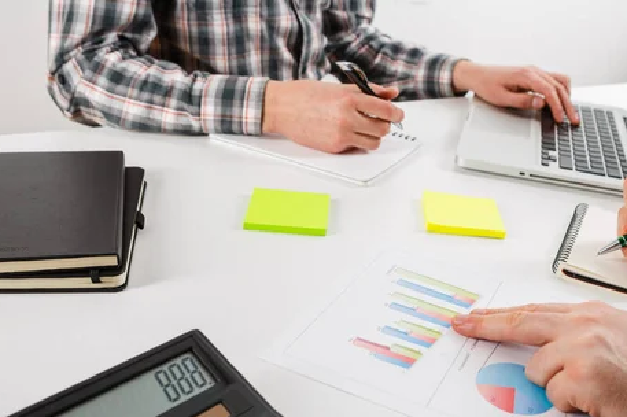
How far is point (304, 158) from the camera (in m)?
0.948
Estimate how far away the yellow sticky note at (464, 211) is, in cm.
82.8
